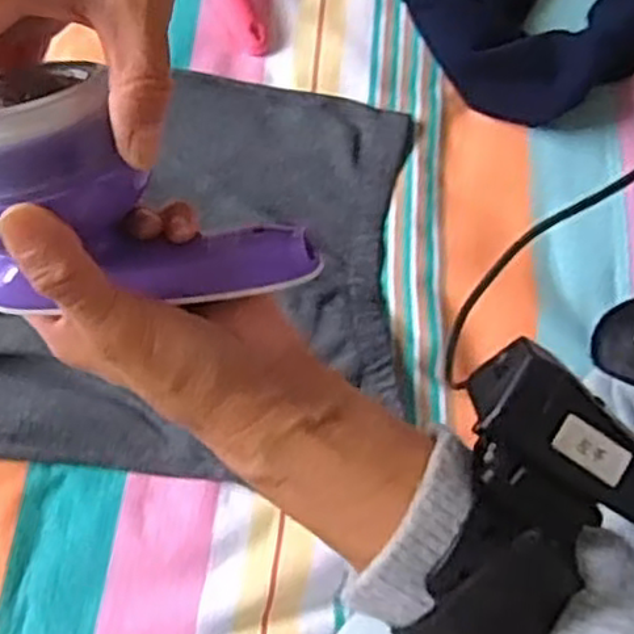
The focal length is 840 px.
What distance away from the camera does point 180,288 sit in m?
0.29

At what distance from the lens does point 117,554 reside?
0.53 m

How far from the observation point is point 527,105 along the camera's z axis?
2.070 feet

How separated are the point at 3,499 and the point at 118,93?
0.36 meters

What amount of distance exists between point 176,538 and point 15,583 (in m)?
0.11

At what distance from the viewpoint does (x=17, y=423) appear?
0.54 m

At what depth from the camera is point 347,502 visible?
11.43 inches

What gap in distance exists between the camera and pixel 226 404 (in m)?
0.28

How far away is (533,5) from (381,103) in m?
0.14

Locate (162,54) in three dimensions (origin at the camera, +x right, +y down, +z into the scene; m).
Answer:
(-0.048, -0.082, 0.251)

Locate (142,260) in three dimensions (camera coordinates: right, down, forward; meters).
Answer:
(-0.063, -0.020, 0.297)

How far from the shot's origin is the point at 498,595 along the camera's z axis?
0.28m

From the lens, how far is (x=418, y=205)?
0.61 meters

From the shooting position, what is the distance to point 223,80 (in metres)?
0.64

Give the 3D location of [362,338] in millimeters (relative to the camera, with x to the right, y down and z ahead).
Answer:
(27, 11, 571)
